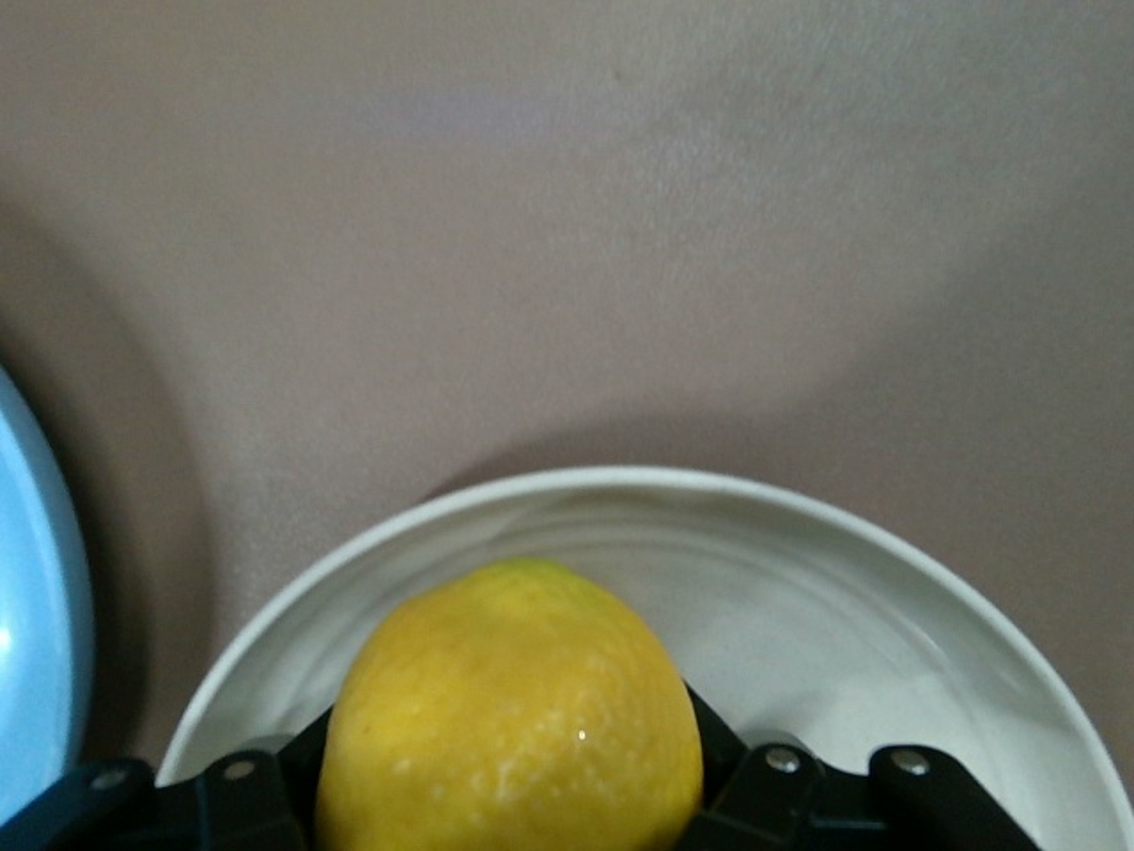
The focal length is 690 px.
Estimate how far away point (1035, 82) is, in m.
0.131
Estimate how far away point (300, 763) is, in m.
0.117
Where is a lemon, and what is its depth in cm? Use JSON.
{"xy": [514, 711], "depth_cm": 10.0}
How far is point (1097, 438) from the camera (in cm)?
13.7
